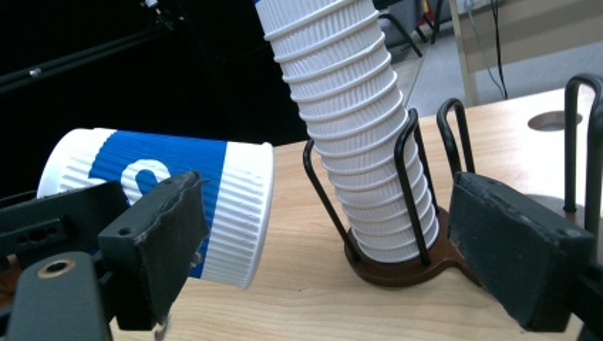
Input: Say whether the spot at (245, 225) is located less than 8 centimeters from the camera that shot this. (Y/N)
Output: N.
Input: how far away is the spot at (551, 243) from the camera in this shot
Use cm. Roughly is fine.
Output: Approximately 6 centimeters.
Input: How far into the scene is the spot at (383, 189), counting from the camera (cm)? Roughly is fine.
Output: Approximately 24 centimeters.
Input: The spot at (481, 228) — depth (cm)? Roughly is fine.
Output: Approximately 8 centimeters.
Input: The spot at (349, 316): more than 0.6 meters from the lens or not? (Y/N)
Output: N.
